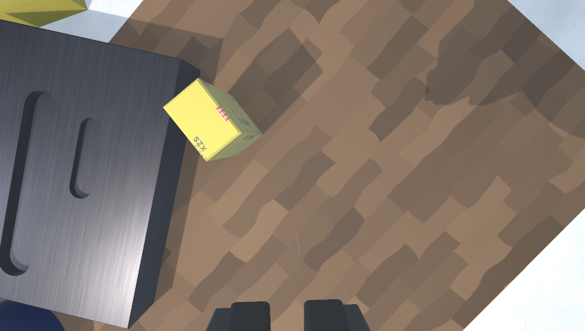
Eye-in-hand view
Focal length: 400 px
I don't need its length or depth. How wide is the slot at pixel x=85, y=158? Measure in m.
0.01
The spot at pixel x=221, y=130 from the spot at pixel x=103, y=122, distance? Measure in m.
0.07
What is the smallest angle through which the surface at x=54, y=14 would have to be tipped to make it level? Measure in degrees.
90
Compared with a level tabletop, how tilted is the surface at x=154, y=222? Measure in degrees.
90
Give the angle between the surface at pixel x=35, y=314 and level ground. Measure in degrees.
85
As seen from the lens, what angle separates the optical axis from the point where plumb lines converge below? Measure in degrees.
5
